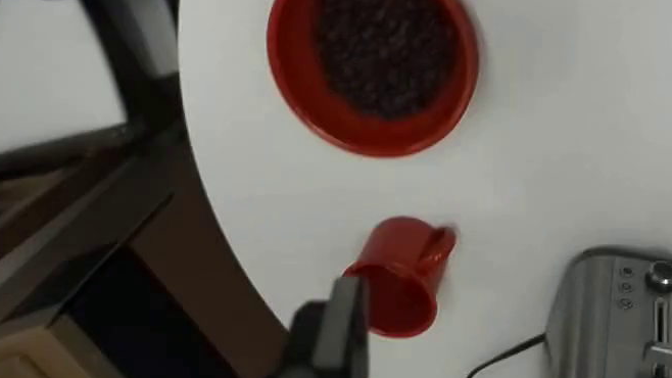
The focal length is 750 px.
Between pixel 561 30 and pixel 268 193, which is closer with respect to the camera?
pixel 561 30

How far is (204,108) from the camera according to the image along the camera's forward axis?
2.455 feet

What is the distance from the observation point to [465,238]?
713mm

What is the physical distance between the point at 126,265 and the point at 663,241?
78.8 cm

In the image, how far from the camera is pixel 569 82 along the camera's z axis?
0.598 metres

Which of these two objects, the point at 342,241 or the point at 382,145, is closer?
the point at 382,145

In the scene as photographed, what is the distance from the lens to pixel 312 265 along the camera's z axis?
0.802 m

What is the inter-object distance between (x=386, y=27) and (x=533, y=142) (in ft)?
0.529

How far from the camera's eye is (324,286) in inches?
32.01

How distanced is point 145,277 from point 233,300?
0.485 feet

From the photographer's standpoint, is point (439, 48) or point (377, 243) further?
point (377, 243)

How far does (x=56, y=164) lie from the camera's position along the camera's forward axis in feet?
3.851

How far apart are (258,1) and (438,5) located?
17.1cm

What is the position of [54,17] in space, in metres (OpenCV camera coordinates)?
(-0.356, -0.218, 1.026)

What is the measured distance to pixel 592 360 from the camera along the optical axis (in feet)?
1.843

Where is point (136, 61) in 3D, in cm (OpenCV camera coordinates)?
(-27.5, -17.7, 110.1)

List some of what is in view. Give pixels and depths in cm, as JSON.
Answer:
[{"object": "toaster", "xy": [653, 362], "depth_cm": 54.6}]

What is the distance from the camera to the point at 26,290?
1259 mm
